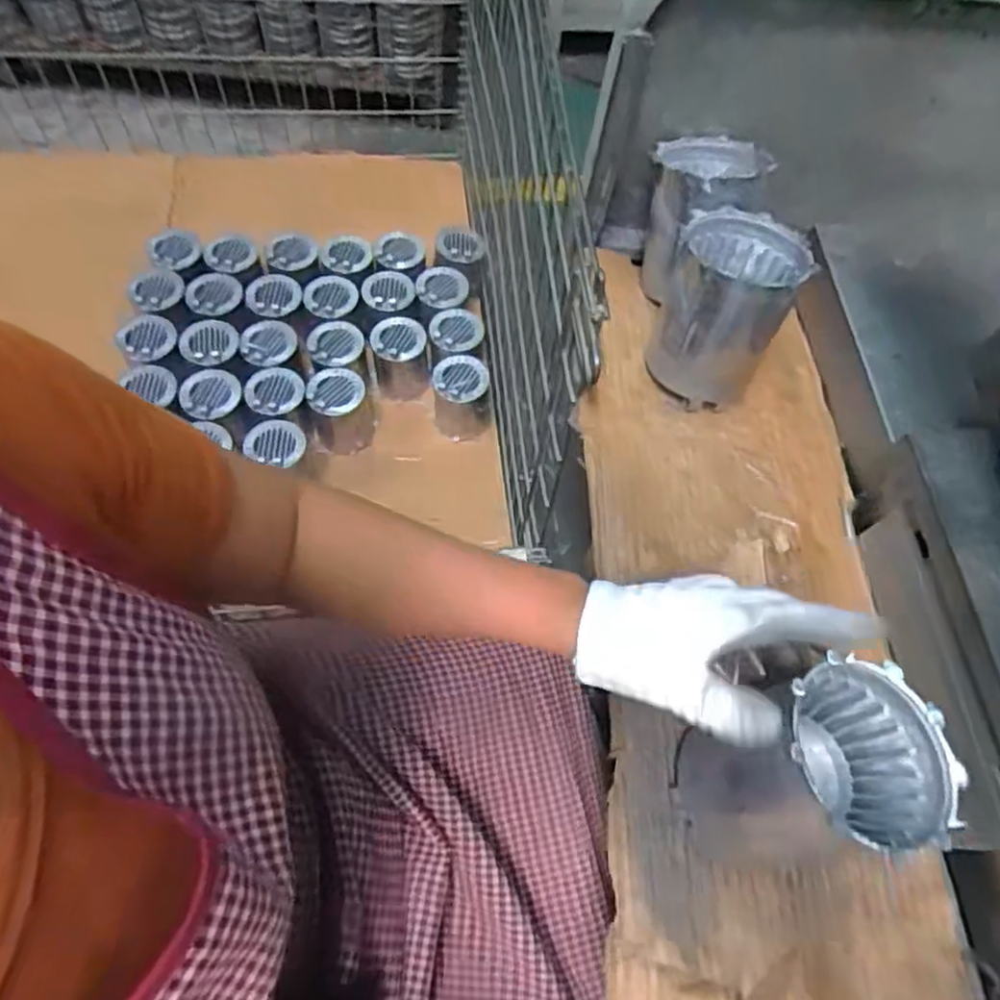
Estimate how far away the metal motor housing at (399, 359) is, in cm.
115.7
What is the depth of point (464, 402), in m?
1.087
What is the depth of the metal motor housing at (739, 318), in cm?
54.7
